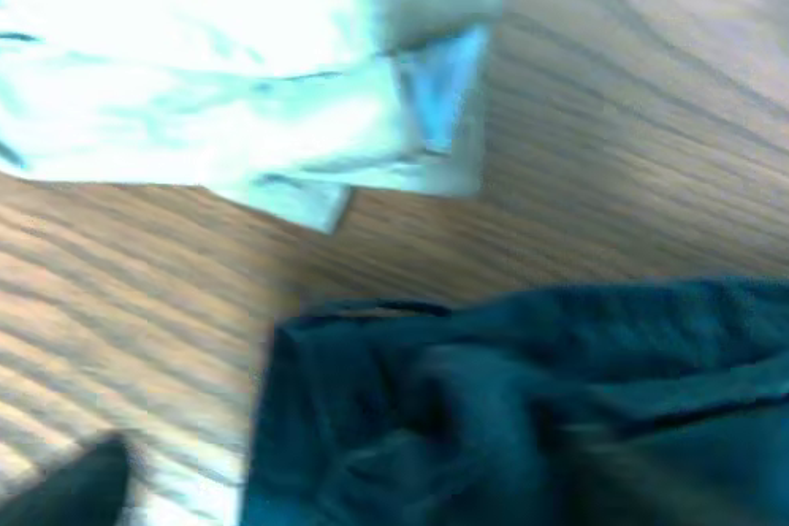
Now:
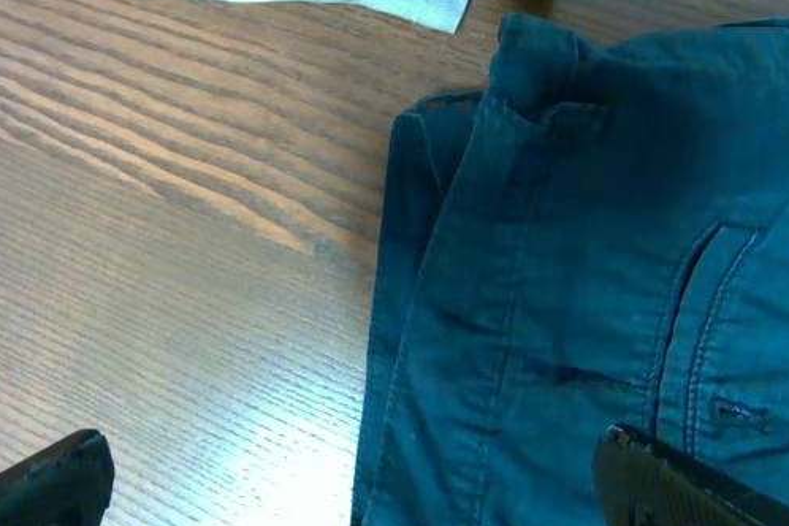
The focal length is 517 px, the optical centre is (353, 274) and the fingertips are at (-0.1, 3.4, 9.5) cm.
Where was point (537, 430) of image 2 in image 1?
out of view
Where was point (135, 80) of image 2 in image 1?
out of view
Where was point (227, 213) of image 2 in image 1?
out of view
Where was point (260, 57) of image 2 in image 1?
[70, 244]
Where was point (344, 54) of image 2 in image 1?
[183, 247]
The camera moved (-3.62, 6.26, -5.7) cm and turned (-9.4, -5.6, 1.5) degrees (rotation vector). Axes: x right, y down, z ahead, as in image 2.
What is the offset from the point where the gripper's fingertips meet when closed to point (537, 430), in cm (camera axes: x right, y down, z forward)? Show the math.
In image 1: out of view, so can't triangulate
Depth by eye ≈ 20.6 cm
Right of the camera = (x - centre x) × depth / focal length = (537 - 353) × 20.6 / 517 = 7.3 cm
Down from the camera = (y - centre y) × depth / focal length = (430 - 274) × 20.6 / 517 = 6.2 cm
Offset = (right, down, depth) - fingertips = (7.3, 6.2, 20.6) - (-0.1, 3.4, 9.5) = (7.4, 2.8, 11.1) cm
If I closed now, would that point be between the fingertips? no
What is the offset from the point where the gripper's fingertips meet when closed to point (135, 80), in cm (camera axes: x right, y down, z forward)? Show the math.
In image 1: out of view, so can't triangulate
Depth by eye ≈ 24.2 cm
Right of the camera ≈ -10.3 cm
Down from the camera ≈ -9.2 cm
Offset = (right, down, depth) - fingertips = (-10.3, -9.2, 24.2) - (-0.1, 3.4, 9.5) = (-10.2, -12.6, 14.7) cm
If I closed now, would that point be between the fingertips? no
